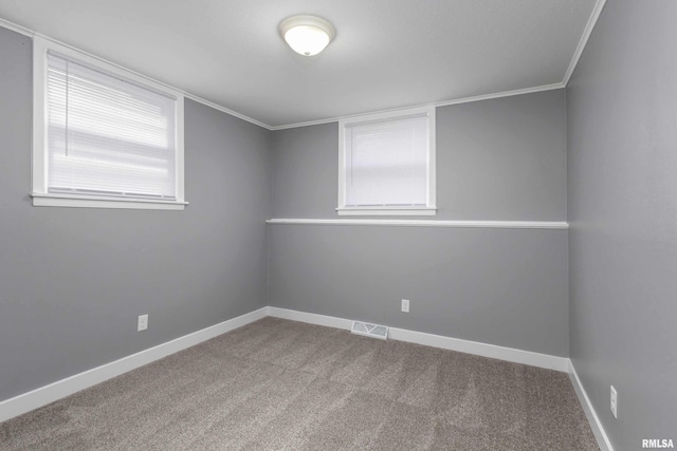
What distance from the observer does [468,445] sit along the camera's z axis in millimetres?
1723

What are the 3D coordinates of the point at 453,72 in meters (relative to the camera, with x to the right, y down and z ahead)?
(0.89, -1.19, 2.47)

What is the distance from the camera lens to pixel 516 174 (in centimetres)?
278

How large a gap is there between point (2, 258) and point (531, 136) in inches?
152

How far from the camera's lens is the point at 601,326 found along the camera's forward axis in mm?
1702

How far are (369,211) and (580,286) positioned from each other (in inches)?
75.1

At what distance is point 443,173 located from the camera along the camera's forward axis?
3.09 metres

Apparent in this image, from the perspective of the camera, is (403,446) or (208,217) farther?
(208,217)

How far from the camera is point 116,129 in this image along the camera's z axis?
2.47 metres

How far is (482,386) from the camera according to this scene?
7.66ft

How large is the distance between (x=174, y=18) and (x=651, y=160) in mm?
2391

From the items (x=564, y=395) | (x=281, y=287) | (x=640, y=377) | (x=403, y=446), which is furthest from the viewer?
(x=281, y=287)

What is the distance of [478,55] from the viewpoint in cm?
221

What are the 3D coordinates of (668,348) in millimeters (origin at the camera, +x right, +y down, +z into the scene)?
(1071, 399, 1035)

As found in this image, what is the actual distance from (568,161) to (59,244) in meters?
3.77

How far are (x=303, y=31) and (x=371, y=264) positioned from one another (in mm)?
2262

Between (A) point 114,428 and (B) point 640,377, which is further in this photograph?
(A) point 114,428

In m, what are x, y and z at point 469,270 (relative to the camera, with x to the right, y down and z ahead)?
(1.20, 0.42, 2.93)

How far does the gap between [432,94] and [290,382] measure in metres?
2.71

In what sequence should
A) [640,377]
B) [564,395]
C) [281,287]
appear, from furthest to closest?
1. [281,287]
2. [564,395]
3. [640,377]

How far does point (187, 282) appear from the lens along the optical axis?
300cm

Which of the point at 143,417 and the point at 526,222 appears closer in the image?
the point at 143,417

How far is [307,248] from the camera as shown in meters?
3.78
